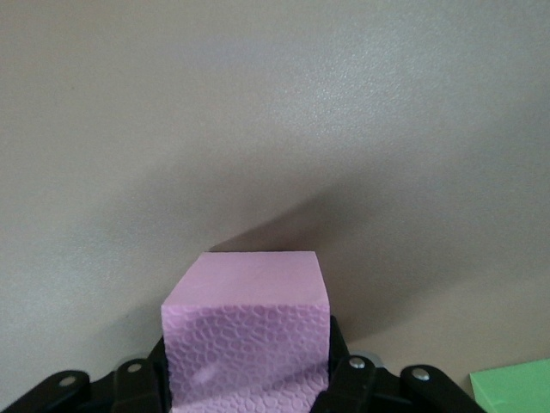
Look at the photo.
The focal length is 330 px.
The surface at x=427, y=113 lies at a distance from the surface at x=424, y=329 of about 11 cm.
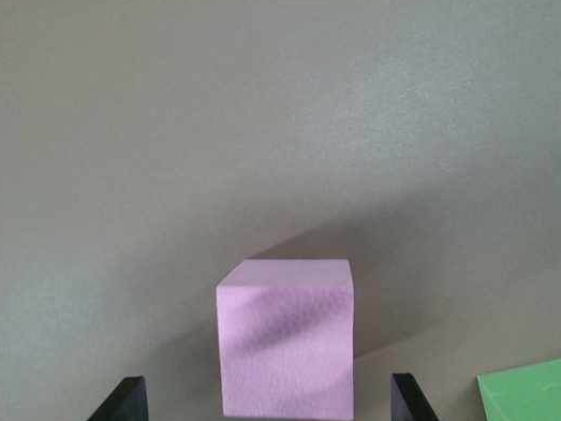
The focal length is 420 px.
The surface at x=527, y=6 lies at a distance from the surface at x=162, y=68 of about 19 cm.
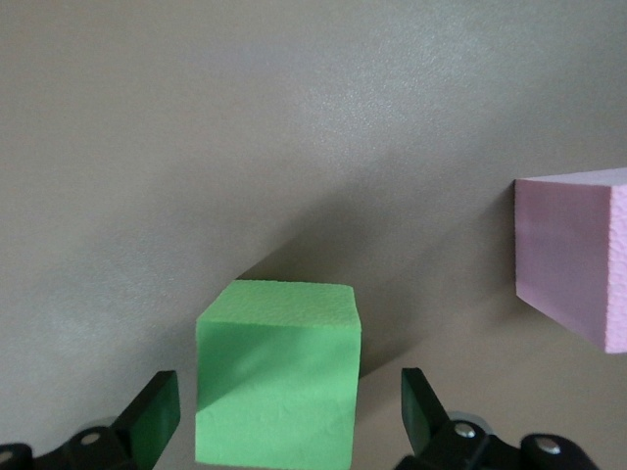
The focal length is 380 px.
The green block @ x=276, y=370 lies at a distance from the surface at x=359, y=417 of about 10 cm.
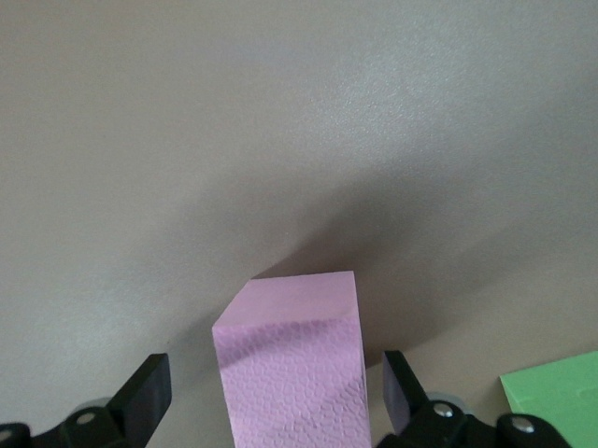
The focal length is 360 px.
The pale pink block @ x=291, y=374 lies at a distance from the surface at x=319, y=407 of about 2 cm.
